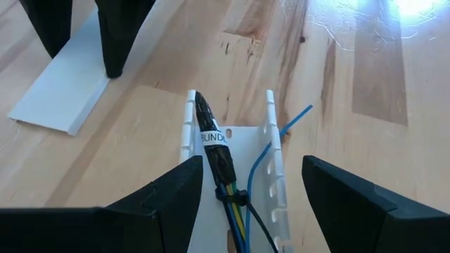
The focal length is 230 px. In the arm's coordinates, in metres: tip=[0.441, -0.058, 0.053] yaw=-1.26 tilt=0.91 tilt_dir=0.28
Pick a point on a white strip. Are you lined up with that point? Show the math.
White strip: at (55, 105)
Going straight down, the gripper lands at: (240, 193)
Gap right in the picture ≈ -0.142 m
Gap up in the picture ≈ 0.065 m
Picture right, in the arm's axes = (cos(yaw), sin(yaw)) = (cos(-1.26), sin(-1.26)) = (0.306, -0.952)
Picture up, in the arm's axes = (-sin(yaw), cos(yaw)) = (0.952, 0.306)
Move = gap right × picture right + gap up × picture up = -0.142 × (0.306, -0.952) + 0.065 × (0.952, 0.306) = (0.018, 0.155) m
Goal = tip + move = (0.441, -0.058) + (0.018, 0.155) = (0.459, 0.097) m
Distance to move = √(0.018² + 0.155²) = 0.156 m
Lined up (within 0.02 m)? 0.156 ≥ 0.02, so no
